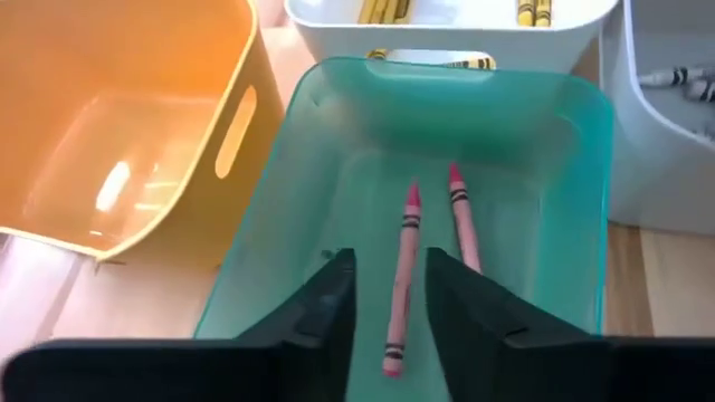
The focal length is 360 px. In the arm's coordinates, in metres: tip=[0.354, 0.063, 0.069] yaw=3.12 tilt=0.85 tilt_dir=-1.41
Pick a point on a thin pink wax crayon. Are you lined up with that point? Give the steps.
Thin pink wax crayon: at (413, 207)
Spot straight below the gripper: (413, 314)
Gap right in the picture ≈ 0.005 m
Gap up in the picture ≈ 0.056 m
Picture right, in the arm's axes = (cos(yaw), sin(yaw)) = (cos(3.12), sin(3.12)) = (-1.000, 0.022)
Picture up, in the arm's axes = (-sin(yaw), cos(yaw)) = (-0.022, -1.000)
Move = gap right × picture right + gap up × picture up = 0.005 × (-1.000, 0.022) + 0.056 × (-0.022, -1.000) = (-0.006, -0.056) m
Target = tip + move = (0.354, 0.063) + (-0.006, -0.056) = (0.348, 0.007) m
Distance to move = √((-0.006)² + (-0.056)²) = 0.056 m
Lined up (within 0.02 m)? 0.056 ≥ 0.02, so no
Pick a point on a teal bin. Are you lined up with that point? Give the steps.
Teal bin: at (388, 118)
Spot straight below the gripper: (413, 314)
Gap right in the picture ≈ -0.004 m
Gap up in the picture ≈ 0.093 m
Picture right, in the arm's axes = (cos(yaw), sin(yaw)) = (cos(3.12), sin(3.12)) = (-1.000, 0.022)
Picture up, in the arm's axes = (-sin(yaw), cos(yaw)) = (-0.022, -1.000)
Move = gap right × picture right + gap up × picture up = -0.004 × (-1.000, 0.022) + 0.093 × (-0.022, -1.000) = (0.002, -0.093) m
Target = tip + move = (0.354, 0.063) + (0.002, -0.093) = (0.356, -0.030) m
Distance to move = √(0.002² + (-0.093)²) = 0.093 m
Lined up (within 0.02 m)? 0.093 ≥ 0.02, so no
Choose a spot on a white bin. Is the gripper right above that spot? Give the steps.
White bin: at (475, 32)
Spot straight below the gripper: (413, 314)
Gap right in the picture ≈ 0.036 m
Gap up in the picture ≈ 0.090 m
Picture right, in the arm's axes = (cos(yaw), sin(yaw)) = (cos(3.12), sin(3.12)) = (-1.000, 0.022)
Picture up, in the arm's axes = (-sin(yaw), cos(yaw)) = (-0.022, -1.000)
Move = gap right × picture right + gap up × picture up = 0.036 × (-1.000, 0.022) + 0.090 × (-0.022, -1.000) = (-0.038, -0.089) m
Target = tip + move = (0.354, 0.063) + (-0.038, -0.089) = (0.316, -0.026) m
Distance to move = √((-0.038)² + (-0.089)²) = 0.097 m
Lined up (within 0.02 m)? 0.097 ≥ 0.02, so no
